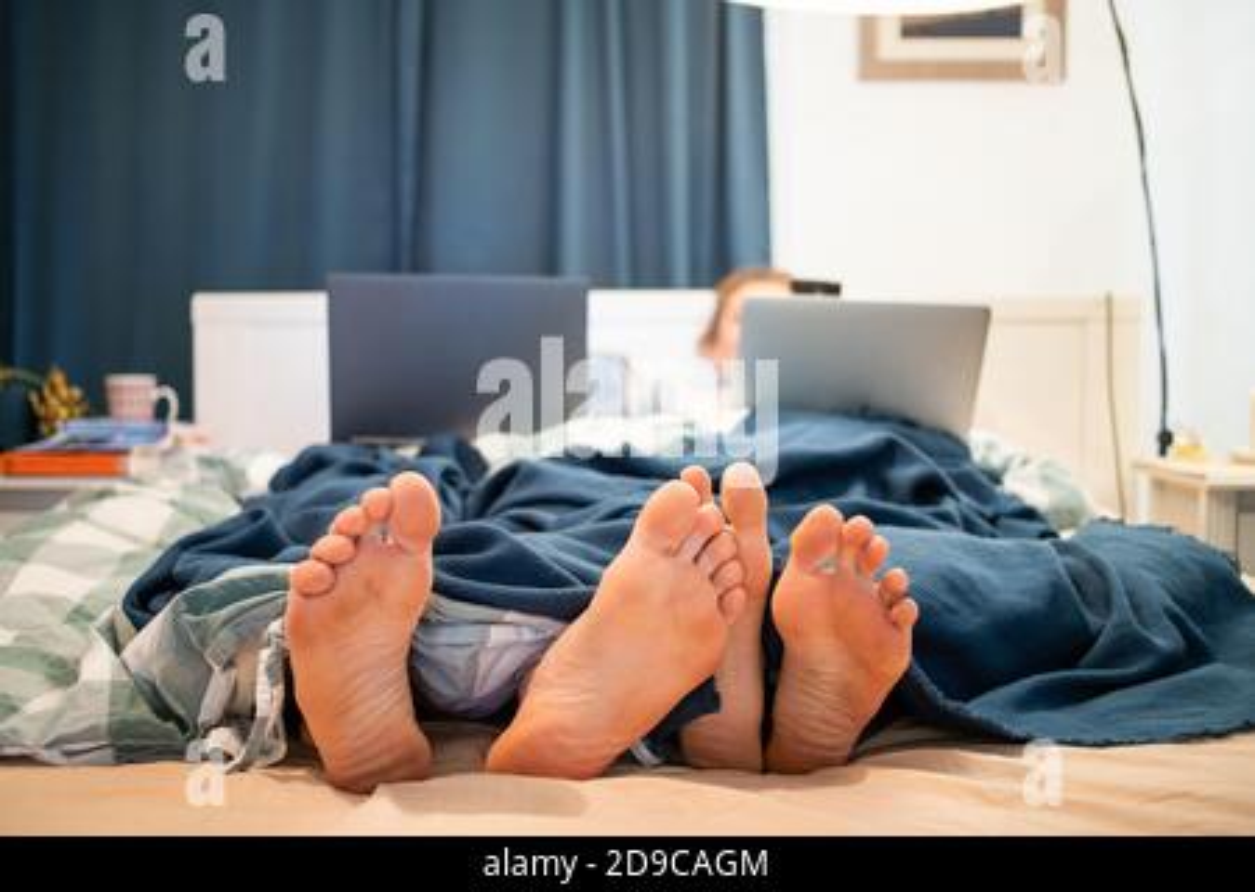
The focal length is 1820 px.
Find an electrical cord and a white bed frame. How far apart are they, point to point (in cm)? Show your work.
Electrical cord: pixel (1114, 408), depth ≈ 314.3 cm
White bed frame: pixel (670, 324), depth ≈ 331.6 cm
Difference across the image ≈ 77.9 cm
Depth difference = 331.6 - 314.3 = 17.3 cm
Straight-line distance = sqrt(difference across the image^2 + depth difference^2) = sqrt(77.9^2 + 17.3^2) = 79.8 cm
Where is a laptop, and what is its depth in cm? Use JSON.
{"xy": [447, 352], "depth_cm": 262.7}
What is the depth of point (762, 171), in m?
3.499
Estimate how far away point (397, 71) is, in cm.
339.9
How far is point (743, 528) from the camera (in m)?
1.719
